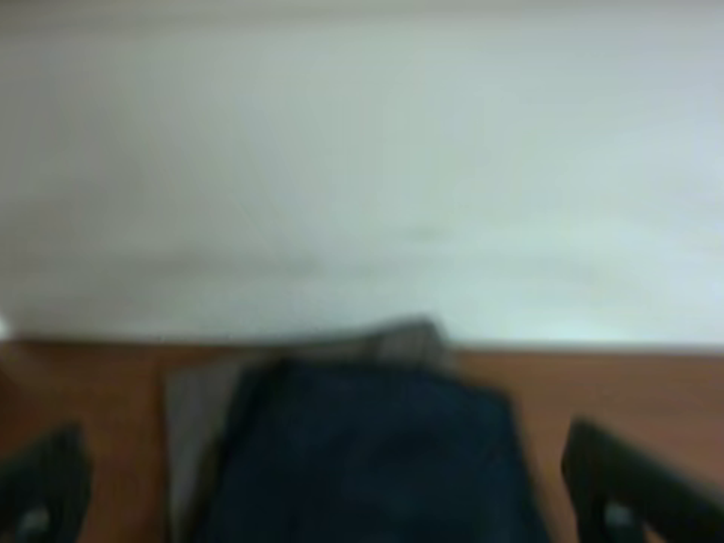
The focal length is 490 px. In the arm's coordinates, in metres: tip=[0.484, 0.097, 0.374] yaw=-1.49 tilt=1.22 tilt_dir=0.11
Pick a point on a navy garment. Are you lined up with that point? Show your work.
Navy garment: pixel (374, 457)
Where the gripper would land if it went straight down: below the image
Error right in the image ≈ 0.017 m
Error up in the image ≈ 0.138 m
Image right, in the arm's axes = (cos(yaw), sin(yaw)) = (cos(-1.49), sin(-1.49)) = (0.081, -0.997)
Image up, in the arm's axes = (-sin(yaw), cos(yaw)) = (0.997, 0.081)
Move = error right × image right + error up × image up = 0.017 × (0.081, -0.997) + 0.138 × (0.997, 0.081) = (0.139, -0.006) m
New position = tip + move = (0.484, 0.097) + (0.139, -0.006) = (0.623, 0.091) m
Length of the move = √(0.139² + (-0.006)²) = 0.139 m
Lined up (within 0.02 m)? 0.139 ≥ 0.02, so no
